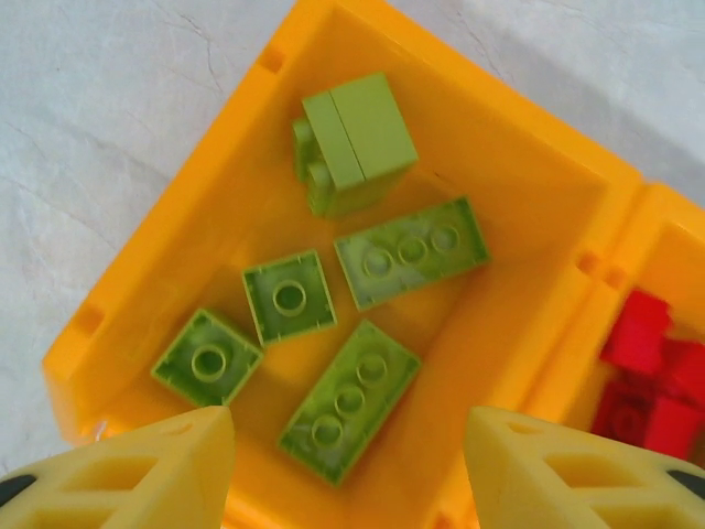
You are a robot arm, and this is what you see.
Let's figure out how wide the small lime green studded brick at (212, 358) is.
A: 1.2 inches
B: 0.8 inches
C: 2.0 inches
A: 1.2 inches

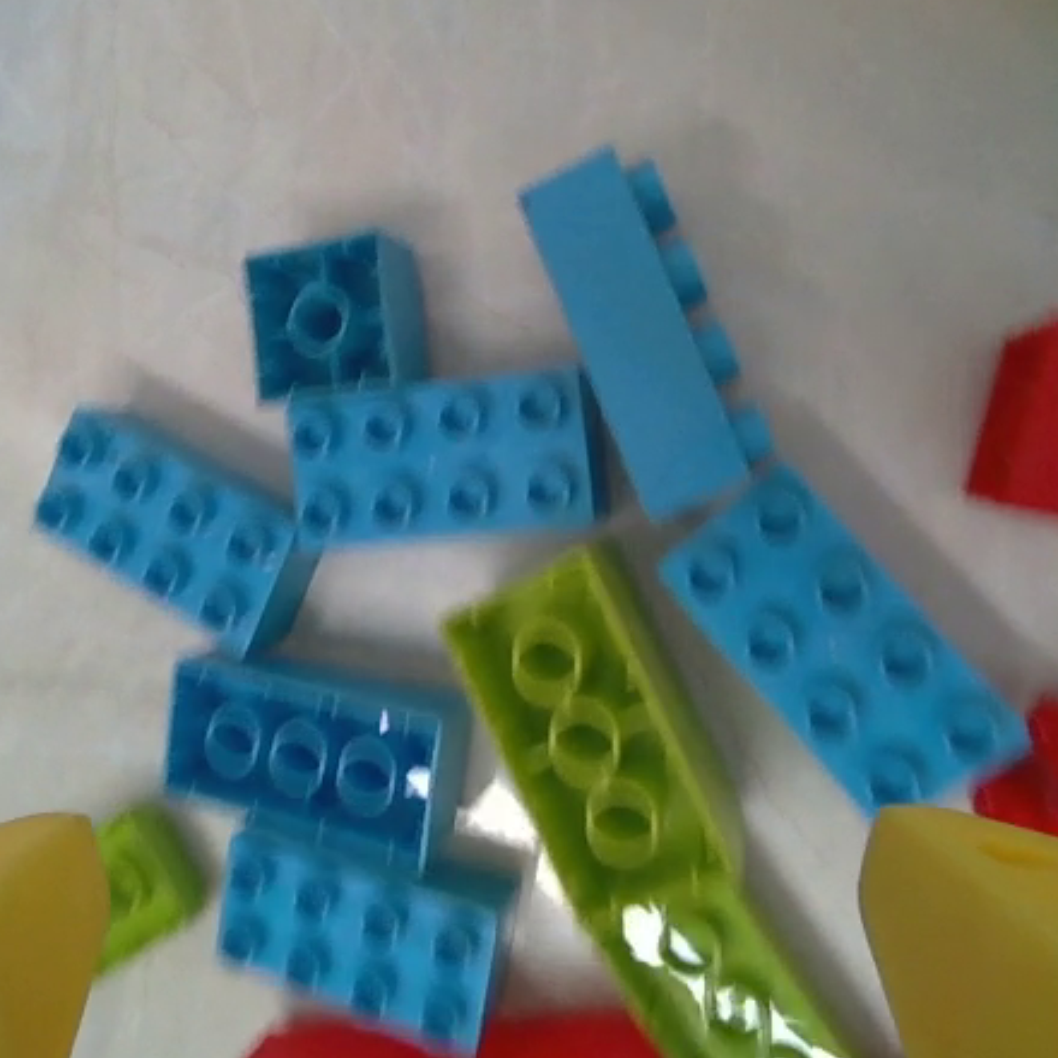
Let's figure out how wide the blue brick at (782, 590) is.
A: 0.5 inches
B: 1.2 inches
B: 1.2 inches

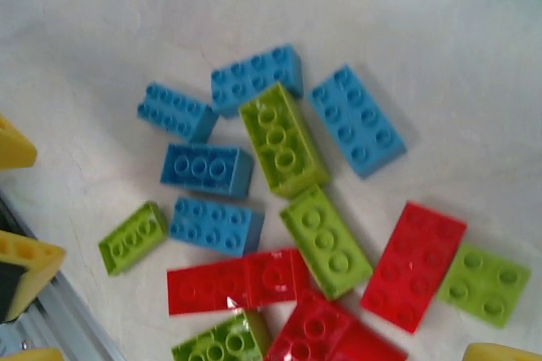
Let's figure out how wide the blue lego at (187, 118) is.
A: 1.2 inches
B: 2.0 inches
A: 1.2 inches

